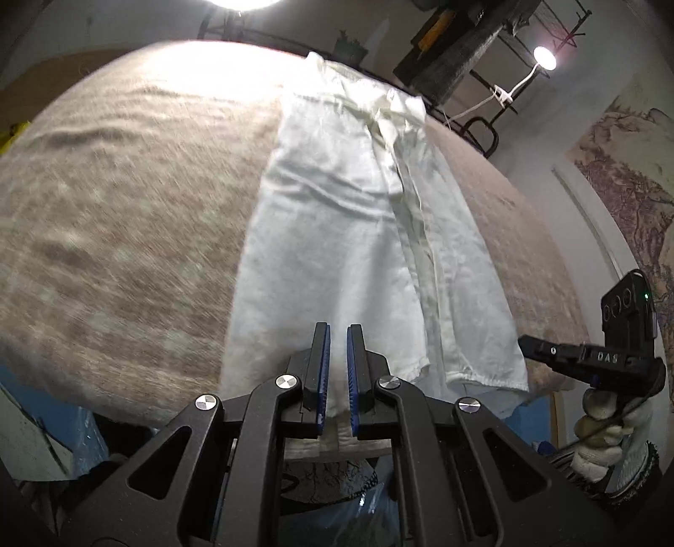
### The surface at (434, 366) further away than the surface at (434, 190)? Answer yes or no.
no

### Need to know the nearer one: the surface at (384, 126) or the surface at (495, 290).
the surface at (495, 290)

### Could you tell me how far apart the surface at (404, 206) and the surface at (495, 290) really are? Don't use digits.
twelve centimetres

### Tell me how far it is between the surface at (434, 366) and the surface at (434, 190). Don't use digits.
nineteen centimetres

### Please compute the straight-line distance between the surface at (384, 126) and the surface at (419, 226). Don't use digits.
fourteen centimetres

